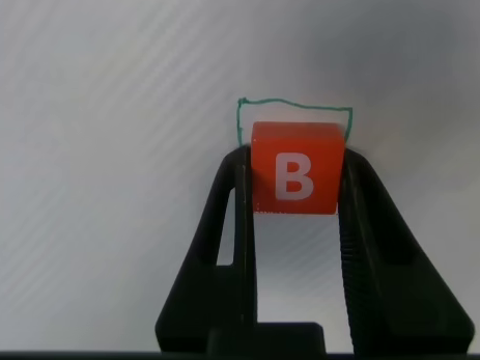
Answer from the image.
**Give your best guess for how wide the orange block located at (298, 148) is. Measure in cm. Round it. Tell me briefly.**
Around 3 centimeters, I'd say.

